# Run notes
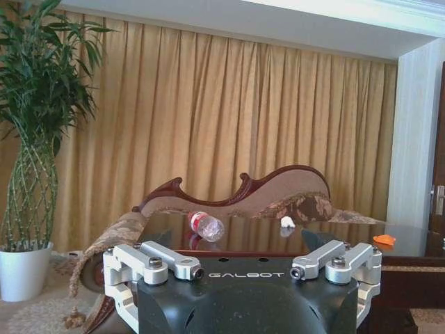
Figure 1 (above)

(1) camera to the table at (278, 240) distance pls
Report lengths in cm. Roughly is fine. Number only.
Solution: 82
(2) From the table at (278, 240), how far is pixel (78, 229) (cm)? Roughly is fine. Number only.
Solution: 241
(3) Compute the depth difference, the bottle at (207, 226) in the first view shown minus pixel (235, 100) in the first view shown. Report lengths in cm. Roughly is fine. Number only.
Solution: -210
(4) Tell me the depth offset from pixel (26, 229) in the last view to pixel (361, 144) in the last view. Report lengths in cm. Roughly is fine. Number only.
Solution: 115
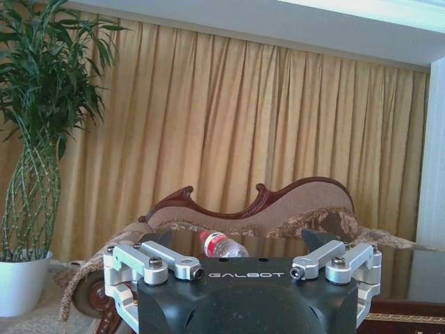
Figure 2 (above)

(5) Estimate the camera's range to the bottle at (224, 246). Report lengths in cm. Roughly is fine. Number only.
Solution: 58
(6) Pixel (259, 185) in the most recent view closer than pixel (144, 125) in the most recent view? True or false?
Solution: True
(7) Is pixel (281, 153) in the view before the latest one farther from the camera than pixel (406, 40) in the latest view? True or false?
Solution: True
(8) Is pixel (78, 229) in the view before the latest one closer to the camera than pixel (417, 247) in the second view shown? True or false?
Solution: False
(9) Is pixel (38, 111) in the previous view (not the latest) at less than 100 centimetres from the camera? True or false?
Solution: False
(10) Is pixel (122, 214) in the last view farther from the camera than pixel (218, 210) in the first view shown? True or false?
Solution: True
